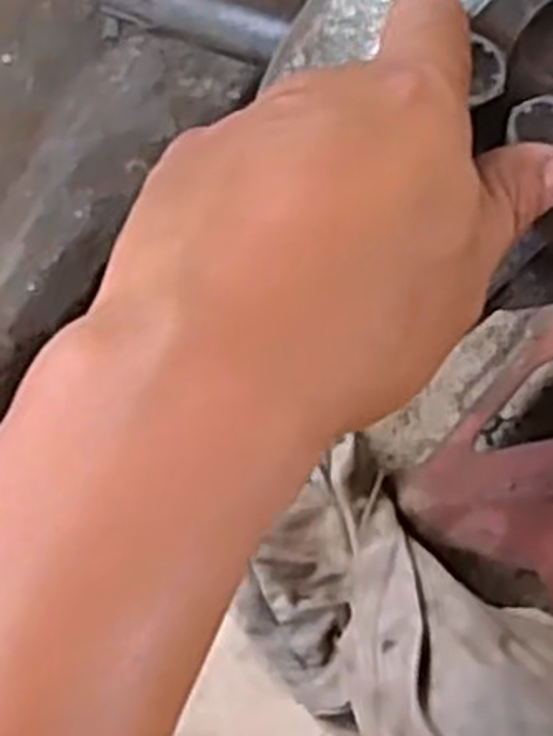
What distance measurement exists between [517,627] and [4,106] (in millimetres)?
446

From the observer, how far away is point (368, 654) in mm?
584

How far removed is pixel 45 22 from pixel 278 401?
1.911 feet

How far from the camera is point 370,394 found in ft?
0.669

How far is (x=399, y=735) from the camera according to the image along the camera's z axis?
56.7 centimetres

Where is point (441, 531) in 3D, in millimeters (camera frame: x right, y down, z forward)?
(92, 92, 617)

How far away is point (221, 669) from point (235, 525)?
1.505 feet

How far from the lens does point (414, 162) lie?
218mm

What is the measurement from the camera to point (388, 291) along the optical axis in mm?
208

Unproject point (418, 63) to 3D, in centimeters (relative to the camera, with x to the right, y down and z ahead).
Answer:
(3.1, -6.8, 23.8)

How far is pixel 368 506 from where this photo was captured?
61.5 centimetres

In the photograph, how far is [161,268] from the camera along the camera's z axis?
20.3 cm

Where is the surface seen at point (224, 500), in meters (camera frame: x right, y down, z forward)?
(-0.009, 0.023, 0.184)

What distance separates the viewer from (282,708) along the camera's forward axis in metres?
0.618

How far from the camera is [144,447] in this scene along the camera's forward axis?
0.585 ft
